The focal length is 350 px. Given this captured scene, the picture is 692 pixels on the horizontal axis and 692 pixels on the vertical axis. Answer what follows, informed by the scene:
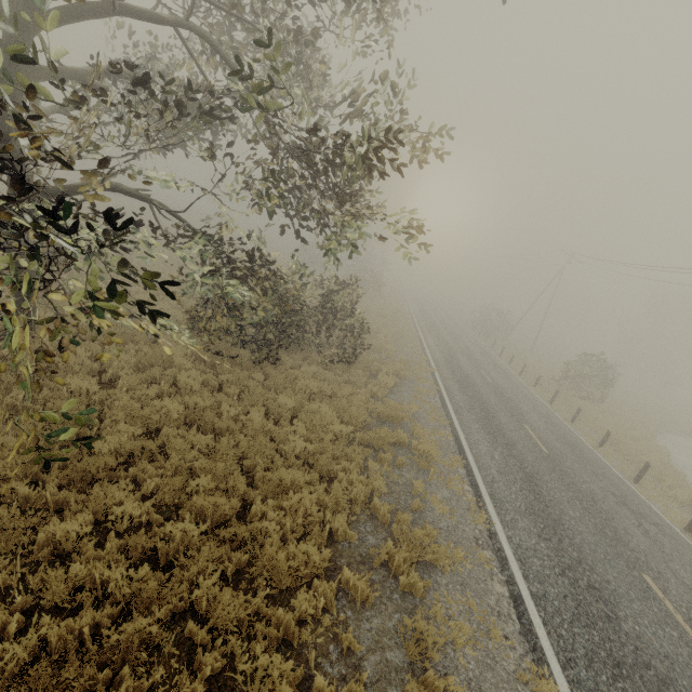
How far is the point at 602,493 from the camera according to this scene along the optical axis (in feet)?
37.8

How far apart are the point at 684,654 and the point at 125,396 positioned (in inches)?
472

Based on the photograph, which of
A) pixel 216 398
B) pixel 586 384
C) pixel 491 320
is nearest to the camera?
pixel 216 398

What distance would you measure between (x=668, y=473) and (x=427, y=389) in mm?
11387

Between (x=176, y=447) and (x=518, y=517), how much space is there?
26.9 feet

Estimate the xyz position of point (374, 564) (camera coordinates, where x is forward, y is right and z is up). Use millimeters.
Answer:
(6145, 509, -3888)

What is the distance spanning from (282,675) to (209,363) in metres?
8.40

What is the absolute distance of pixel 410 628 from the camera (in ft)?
15.9

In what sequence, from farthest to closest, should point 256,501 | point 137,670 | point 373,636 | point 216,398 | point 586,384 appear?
point 586,384 → point 216,398 → point 256,501 → point 373,636 → point 137,670

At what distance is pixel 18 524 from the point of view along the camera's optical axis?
14.3 ft

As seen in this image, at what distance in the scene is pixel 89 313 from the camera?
390 cm

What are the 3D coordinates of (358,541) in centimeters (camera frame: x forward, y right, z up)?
(653, 23, -368)

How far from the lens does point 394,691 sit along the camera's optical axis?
4465 mm

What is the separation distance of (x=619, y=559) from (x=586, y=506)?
6.58 feet

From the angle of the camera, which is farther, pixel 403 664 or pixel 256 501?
pixel 256 501

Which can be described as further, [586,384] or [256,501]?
[586,384]

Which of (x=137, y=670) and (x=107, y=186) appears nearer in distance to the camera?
(x=137, y=670)

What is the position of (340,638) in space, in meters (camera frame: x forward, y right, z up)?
(4.81, -0.08, -4.07)

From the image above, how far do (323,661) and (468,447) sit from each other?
8.23m

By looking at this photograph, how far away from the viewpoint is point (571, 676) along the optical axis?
17.4 ft

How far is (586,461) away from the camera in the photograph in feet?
45.5
